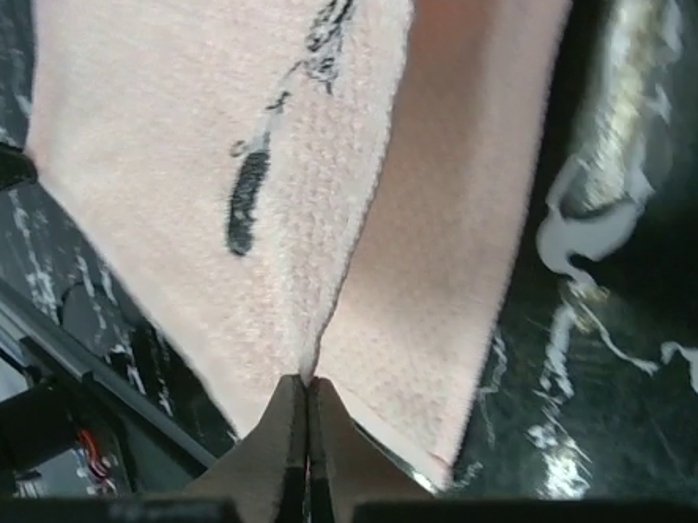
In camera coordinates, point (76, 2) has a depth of 27.9 centimeters.
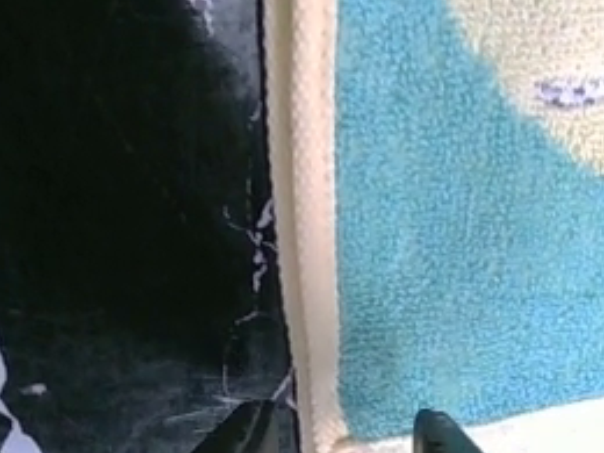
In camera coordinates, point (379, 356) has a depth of 15.9 centimeters.
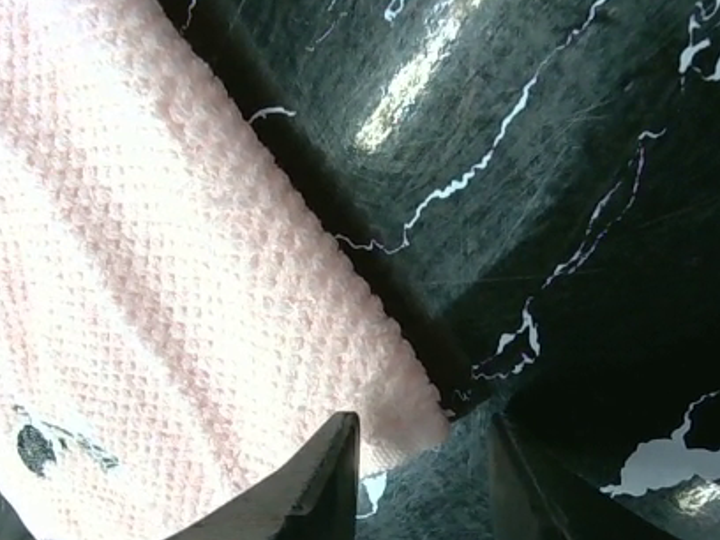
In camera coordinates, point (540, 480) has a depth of 9.7 centimeters.
